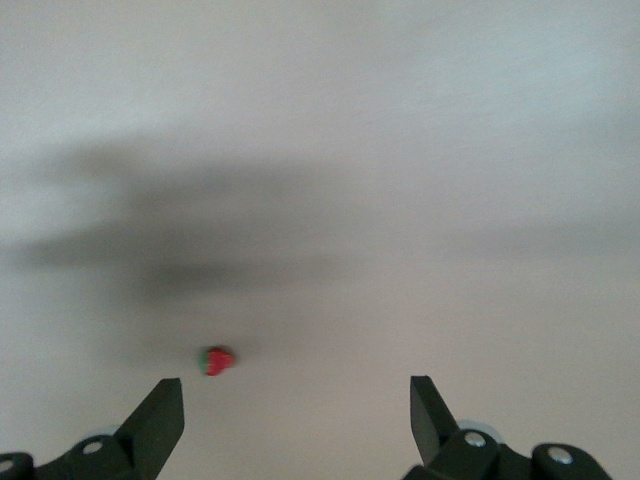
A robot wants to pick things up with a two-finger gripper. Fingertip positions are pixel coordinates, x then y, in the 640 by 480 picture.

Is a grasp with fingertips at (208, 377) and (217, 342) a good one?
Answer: Yes

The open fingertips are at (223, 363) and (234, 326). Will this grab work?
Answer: No

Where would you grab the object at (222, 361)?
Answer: [[201, 356], [234, 368]]

